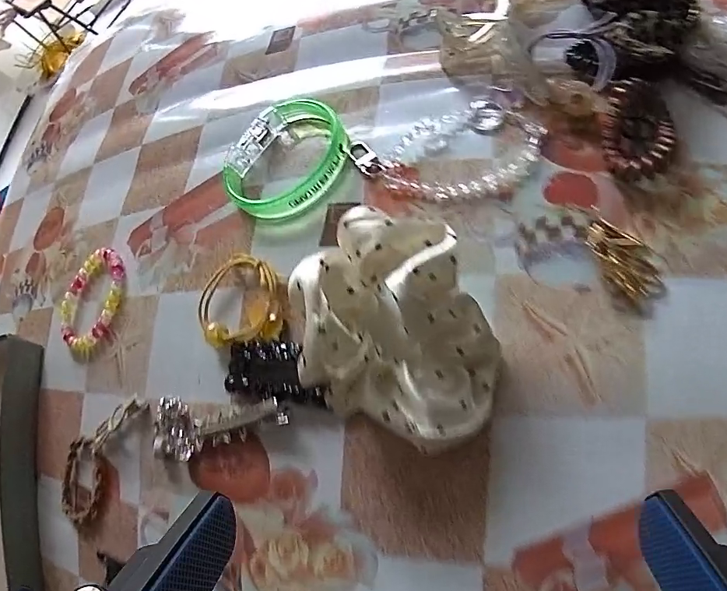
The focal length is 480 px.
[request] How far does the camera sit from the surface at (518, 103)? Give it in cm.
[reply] 23.6 cm
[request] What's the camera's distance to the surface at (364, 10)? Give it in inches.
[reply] 11.8 in
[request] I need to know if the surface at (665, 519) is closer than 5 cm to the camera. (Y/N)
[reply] N
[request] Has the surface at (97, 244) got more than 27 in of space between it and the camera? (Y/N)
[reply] N
